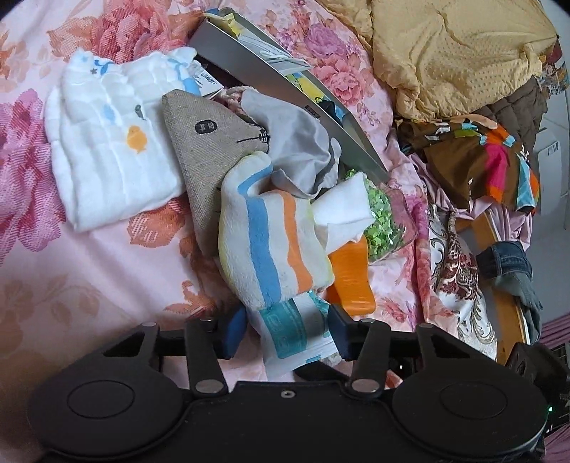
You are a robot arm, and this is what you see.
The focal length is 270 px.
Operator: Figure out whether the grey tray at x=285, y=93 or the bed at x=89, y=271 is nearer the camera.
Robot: the bed
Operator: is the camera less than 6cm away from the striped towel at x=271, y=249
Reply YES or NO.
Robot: NO
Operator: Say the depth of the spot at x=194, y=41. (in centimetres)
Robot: 19.9cm
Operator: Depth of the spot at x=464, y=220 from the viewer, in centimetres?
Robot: 62.4cm
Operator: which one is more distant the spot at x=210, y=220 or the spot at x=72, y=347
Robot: the spot at x=210, y=220
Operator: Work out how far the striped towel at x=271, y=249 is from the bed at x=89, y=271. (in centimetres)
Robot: 10.1cm
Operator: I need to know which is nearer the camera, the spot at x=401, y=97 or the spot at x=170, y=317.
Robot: the spot at x=170, y=317
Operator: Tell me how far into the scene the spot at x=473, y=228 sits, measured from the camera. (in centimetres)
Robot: 61.1cm
